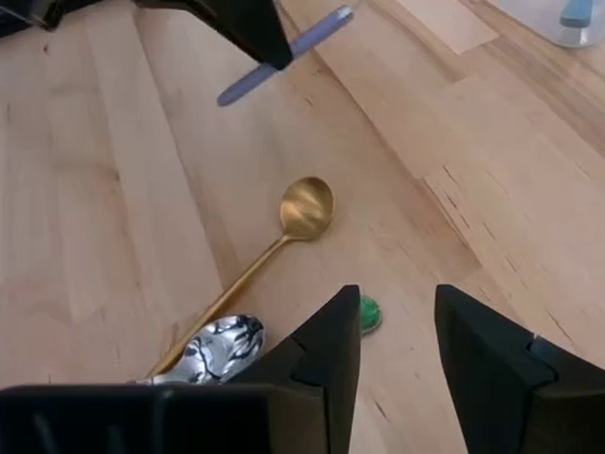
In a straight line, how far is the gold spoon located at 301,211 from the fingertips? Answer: 152 millimeters
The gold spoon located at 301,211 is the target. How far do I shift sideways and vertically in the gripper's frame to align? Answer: 50 millimeters to the left; 21 millimeters down
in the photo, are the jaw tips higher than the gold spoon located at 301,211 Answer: no
